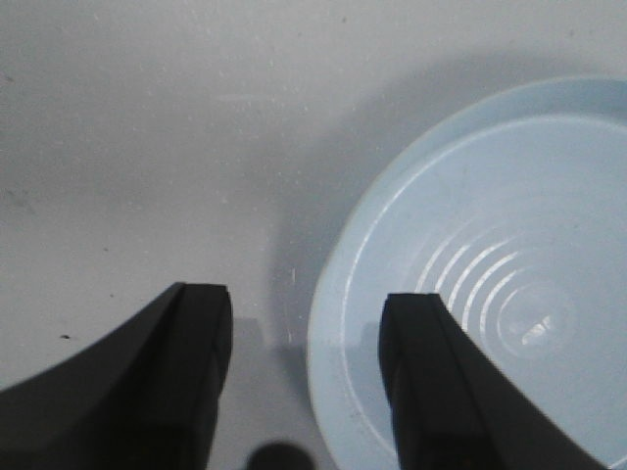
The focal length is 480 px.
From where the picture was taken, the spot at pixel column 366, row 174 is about seventeen centimetres away.
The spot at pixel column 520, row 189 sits eighteen centimetres from the camera.
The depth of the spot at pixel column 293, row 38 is sixteen centimetres.
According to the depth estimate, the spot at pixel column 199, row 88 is sixteen centimetres from the camera.
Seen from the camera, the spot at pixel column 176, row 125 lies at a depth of sixteen centimetres.
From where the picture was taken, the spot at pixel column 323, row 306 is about eighteen centimetres away.
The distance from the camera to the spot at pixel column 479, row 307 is nineteen centimetres.
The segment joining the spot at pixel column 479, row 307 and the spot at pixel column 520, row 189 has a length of five centimetres.
